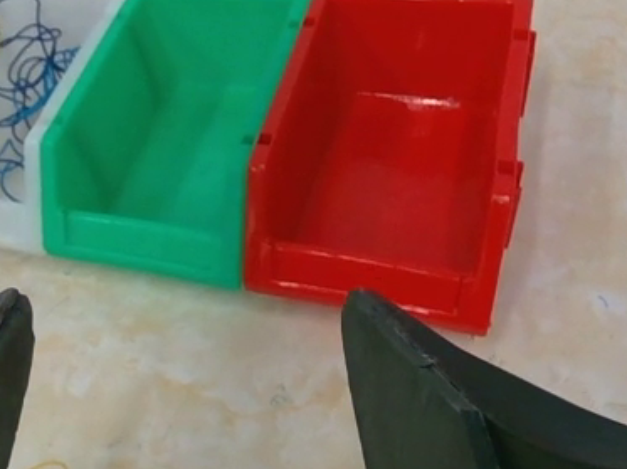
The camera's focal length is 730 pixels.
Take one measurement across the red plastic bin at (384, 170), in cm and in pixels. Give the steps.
Physical size ~ 12.2 cm
Edge pixels: (267, 118), (521, 167)
Apparent size = sqrt((521 - 267)**2 + (167 - 118)**2) = 259 px
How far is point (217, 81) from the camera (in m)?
0.51
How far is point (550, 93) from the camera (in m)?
0.44
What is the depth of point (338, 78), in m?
0.45
